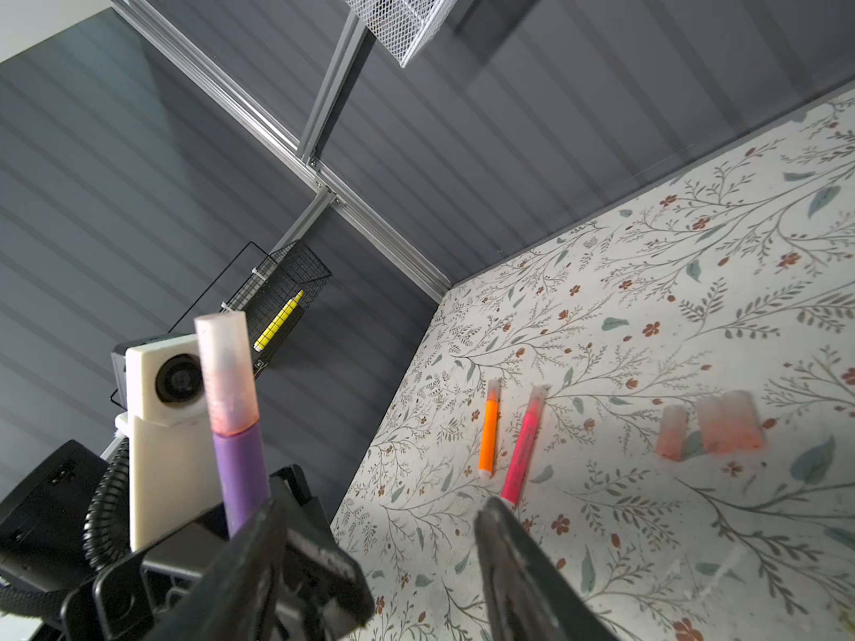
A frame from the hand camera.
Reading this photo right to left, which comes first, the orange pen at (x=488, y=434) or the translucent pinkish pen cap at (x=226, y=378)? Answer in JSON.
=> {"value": "the orange pen"}
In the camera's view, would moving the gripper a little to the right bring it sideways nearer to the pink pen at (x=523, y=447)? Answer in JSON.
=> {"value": "yes"}
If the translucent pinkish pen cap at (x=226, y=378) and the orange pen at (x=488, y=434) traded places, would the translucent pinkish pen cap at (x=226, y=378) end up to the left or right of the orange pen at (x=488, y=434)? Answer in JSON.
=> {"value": "right"}
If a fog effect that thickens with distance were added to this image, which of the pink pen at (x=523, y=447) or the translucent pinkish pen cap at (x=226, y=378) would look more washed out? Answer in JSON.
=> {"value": "the pink pen"}
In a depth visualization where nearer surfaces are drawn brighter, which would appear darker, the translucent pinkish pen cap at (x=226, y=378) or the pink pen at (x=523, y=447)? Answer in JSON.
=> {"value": "the pink pen"}
